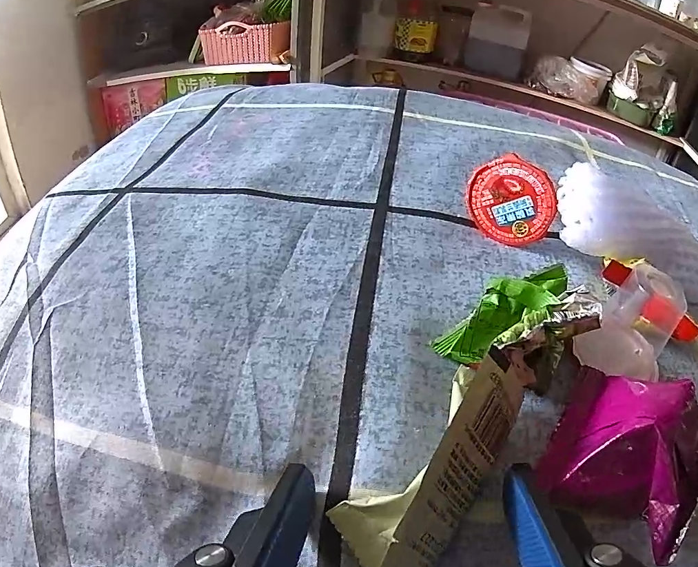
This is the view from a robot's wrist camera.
[INFO] the tan packet depth (from camera): 10 cm
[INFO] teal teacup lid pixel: Not in frame
[INFO] camera-to-surface at [597, 64] distance: 97 cm
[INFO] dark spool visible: NO
[INFO] lens-to-red lid distance: 20 cm
